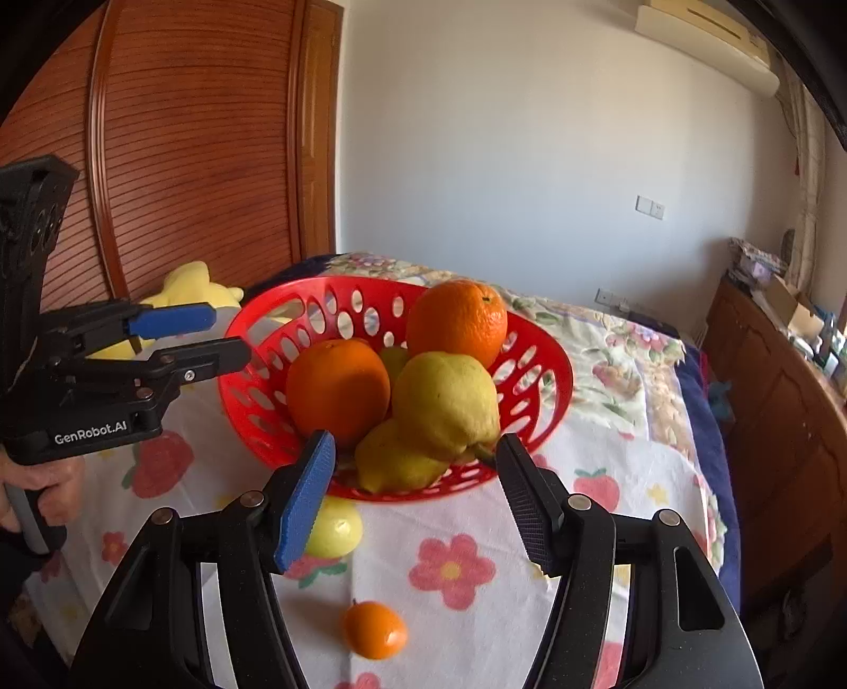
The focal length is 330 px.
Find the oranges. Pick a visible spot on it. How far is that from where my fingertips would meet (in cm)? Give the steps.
Where the fingertips would meet: pixel (417, 440), depth ~ 12.9 cm
Oranges: pixel (339, 389), depth ~ 20.9 cm
Ahead = object depth - fingertip depth = 20.9 - 12.9 = 8.0 cm
Right of the fingertips ~ -5.0 cm
Down from the fingertips ~ -1.1 cm
Distance = sqrt(ahead**2 + right**2 + down**2) = sqrt(8.0**2 + (-5.0)**2 + (-1.1)**2) = 9.5 cm
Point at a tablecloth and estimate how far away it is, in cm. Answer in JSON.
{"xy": [640, 477], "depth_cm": 23.5}
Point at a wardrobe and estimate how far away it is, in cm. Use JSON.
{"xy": [196, 153], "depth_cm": 61.2}
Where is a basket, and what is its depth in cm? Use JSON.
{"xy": [534, 344], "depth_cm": 24.8}
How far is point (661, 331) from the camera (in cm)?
144.8
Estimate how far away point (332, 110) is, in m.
1.628
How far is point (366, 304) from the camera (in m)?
0.318
